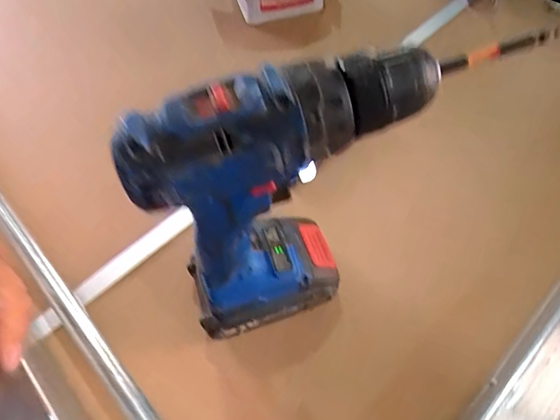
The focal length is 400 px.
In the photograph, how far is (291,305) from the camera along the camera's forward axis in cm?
32.6

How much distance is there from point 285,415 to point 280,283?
4.00 inches

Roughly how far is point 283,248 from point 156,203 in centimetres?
15.3

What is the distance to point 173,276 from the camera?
36.4cm

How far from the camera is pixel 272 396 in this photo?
1.038 ft

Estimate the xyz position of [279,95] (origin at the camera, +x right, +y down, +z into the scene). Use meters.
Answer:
(0.000, -0.051, 0.177)

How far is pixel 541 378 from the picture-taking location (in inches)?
10.03

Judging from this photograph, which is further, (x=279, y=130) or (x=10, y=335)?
(x=10, y=335)

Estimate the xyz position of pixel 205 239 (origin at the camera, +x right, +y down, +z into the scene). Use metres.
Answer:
(-0.047, 0.019, 0.252)

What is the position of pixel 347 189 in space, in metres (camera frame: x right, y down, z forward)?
(0.086, -0.026, 0.505)

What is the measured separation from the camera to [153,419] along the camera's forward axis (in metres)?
0.284

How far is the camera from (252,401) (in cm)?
31.4

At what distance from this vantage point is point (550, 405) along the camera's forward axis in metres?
0.248

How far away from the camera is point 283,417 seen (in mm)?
307

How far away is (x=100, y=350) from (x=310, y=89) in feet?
0.846

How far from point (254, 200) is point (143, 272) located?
193mm

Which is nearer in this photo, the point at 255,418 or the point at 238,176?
the point at 238,176

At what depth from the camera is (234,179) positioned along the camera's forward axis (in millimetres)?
197

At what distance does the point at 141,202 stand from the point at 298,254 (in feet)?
0.536

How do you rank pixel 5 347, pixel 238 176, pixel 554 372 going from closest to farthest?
pixel 238 176, pixel 5 347, pixel 554 372

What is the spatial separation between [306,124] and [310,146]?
0.040ft

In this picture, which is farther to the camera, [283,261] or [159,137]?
[283,261]

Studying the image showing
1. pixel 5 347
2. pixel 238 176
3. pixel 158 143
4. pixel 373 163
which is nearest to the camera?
pixel 158 143
